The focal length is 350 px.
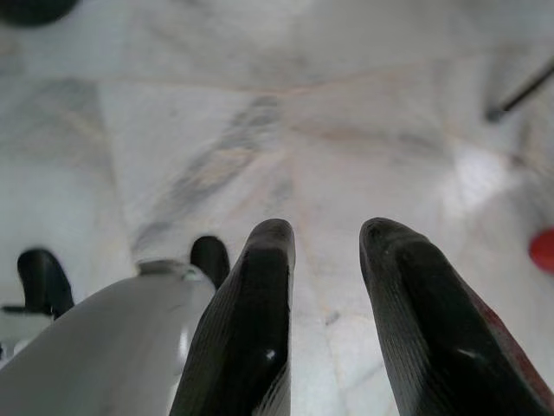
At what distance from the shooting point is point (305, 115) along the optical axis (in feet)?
2.250

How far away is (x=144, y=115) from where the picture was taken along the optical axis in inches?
26.25

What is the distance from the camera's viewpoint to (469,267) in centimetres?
72.8

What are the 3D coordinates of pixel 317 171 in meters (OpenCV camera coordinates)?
(0.082, -0.062, 0.685)

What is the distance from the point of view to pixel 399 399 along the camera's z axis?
0.073m

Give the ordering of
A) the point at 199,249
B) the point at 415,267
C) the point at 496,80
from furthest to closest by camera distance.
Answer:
1. the point at 496,80
2. the point at 199,249
3. the point at 415,267

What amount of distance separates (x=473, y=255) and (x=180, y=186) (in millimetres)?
615

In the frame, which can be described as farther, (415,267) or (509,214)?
(509,214)

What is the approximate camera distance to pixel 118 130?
2.177 ft

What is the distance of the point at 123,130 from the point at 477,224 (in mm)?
736

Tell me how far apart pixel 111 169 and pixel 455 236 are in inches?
27.42

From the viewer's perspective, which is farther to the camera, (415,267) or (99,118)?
(99,118)

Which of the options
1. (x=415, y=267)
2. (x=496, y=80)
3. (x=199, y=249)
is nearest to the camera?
(x=415, y=267)

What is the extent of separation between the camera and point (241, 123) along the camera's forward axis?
676 mm

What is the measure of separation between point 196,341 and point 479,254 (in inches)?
31.78

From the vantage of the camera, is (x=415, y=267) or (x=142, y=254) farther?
(x=142, y=254)

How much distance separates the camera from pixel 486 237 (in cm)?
73.5

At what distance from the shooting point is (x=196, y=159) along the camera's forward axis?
0.670 metres

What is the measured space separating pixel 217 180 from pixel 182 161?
7.6 centimetres

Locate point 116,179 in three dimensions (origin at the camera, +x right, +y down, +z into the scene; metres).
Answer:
(-0.299, -0.044, 0.663)

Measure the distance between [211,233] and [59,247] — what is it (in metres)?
0.284

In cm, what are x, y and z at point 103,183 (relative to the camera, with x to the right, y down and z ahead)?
(-32.3, -3.7, 66.1)

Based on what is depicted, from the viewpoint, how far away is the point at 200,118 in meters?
0.672
